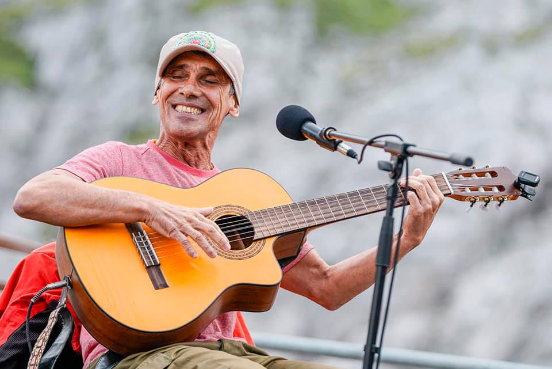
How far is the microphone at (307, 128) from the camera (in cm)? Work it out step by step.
Edge pixels: (276, 126), (357, 153)
Physical size across the line of sight: about 17.4 cm
Apparent size = sqrt((357 - 276)^2 + (153 - 126)^2) = 85 px
Focal length: about 2470 px
Depth = focal length * physical size / apparent size = 2470 * 17.4 / 85 = 505.6 cm
